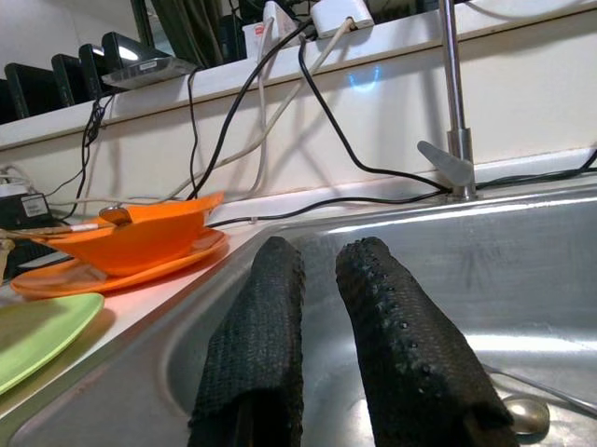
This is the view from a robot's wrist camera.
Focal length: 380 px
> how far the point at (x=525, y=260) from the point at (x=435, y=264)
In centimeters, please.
approximately 10.0 centimeters
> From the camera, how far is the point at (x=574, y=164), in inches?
approximately 19.2 inches
